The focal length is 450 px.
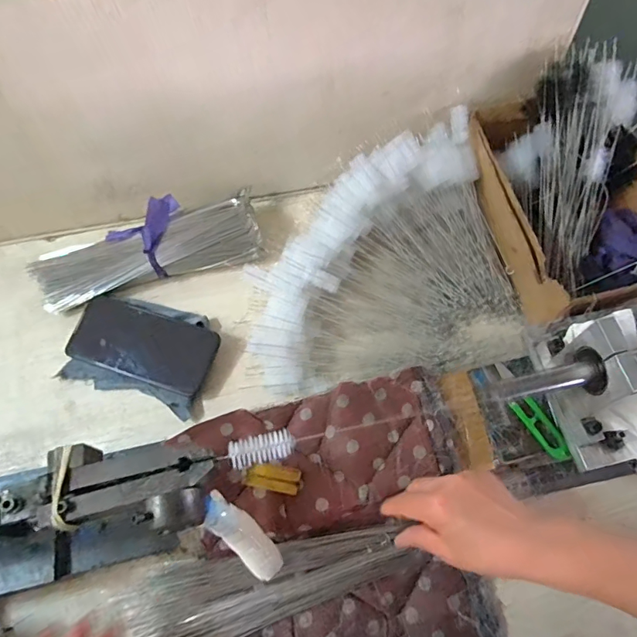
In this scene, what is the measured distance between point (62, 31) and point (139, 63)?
0.06 metres

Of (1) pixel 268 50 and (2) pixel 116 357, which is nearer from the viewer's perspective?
(1) pixel 268 50

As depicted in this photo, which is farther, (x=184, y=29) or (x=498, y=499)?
(x=184, y=29)

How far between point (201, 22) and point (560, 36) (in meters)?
0.39

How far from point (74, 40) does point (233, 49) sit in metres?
0.14

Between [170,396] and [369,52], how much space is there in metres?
0.42

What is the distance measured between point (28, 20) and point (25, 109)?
0.09m

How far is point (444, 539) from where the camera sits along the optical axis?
1.097 feet

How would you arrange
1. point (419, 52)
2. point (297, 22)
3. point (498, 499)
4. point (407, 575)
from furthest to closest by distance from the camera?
point (419, 52) > point (297, 22) > point (407, 575) > point (498, 499)

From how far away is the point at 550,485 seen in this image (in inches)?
17.50

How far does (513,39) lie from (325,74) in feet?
0.69

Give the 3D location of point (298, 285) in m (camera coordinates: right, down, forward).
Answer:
(-0.021, -0.036, 0.514)

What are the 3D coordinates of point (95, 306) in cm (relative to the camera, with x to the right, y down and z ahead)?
(-25.2, -1.2, 53.2)

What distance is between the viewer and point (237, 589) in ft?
1.33

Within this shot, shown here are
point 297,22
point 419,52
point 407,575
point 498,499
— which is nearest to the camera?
point 498,499

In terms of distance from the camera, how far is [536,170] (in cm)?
54.8

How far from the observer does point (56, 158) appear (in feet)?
1.74

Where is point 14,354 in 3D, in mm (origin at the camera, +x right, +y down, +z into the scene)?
(-347, 43, 538)

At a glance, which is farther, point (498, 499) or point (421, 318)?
point (421, 318)

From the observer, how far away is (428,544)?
353 millimetres

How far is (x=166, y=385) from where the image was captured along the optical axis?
50.1 centimetres

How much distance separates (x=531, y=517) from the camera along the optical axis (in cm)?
32.4

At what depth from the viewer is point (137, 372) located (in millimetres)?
510
